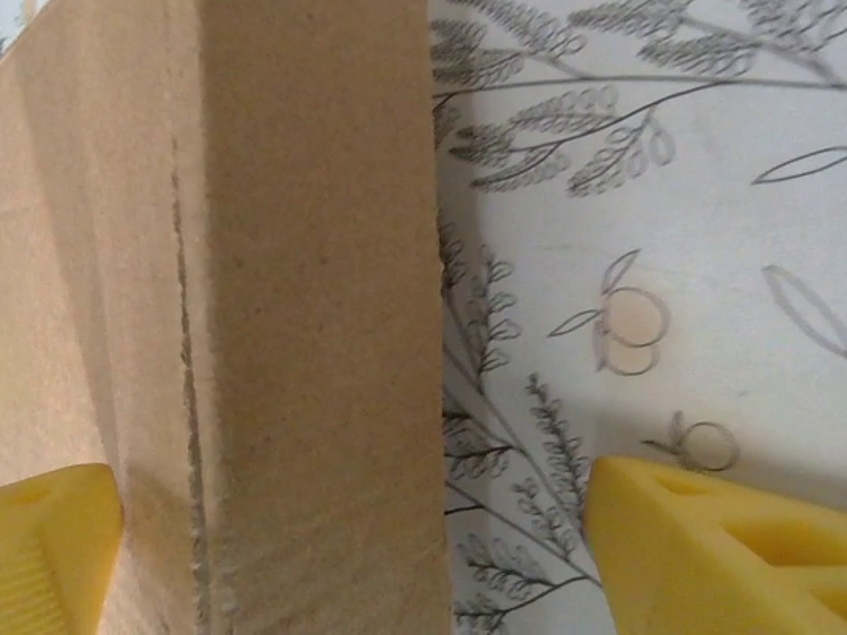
finger alignment to the cardboard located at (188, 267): 19 millimetres left, then 40 millimetres up
